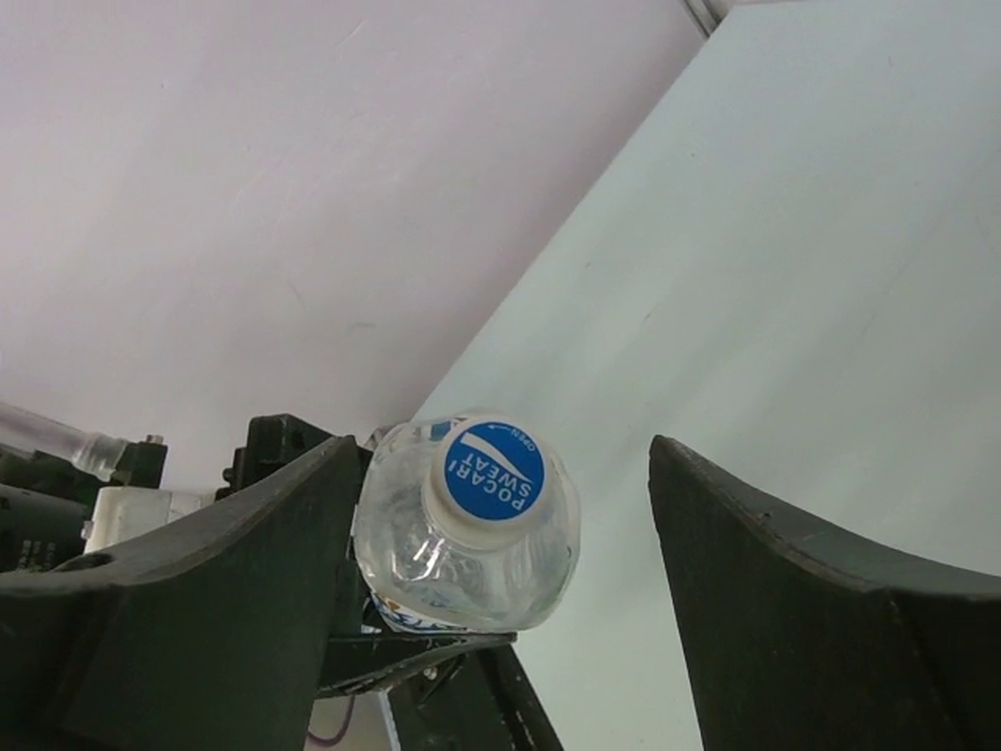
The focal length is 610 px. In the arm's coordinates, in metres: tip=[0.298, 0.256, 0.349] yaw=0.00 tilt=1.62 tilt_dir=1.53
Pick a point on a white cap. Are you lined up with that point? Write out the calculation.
White cap: at (488, 481)
Going straight down, the gripper lands at: (915, 714)
Offset right in the image ~ -0.015 m
Offset up in the image ~ 0.002 m
Image right, in the arm's axes = (cos(yaw), sin(yaw)) = (cos(0.00), sin(0.00)) = (1.000, 0.000)
Image up, in the arm's axes = (-sin(yaw), cos(yaw)) = (0.000, 1.000)
Move = offset right * image right + offset up * image up = -0.015 * (1.000, 0.000) + 0.002 * (0.000, 1.000) = (-0.015, 0.002) m
Goal = tip + move = (0.298, 0.256) + (-0.015, 0.002) = (0.283, 0.258) m
Distance to move = sqrt((-0.015)**2 + 0.002**2) = 0.015 m
Lined up (within 0.02 m)? 0.015 < 0.02, so yes
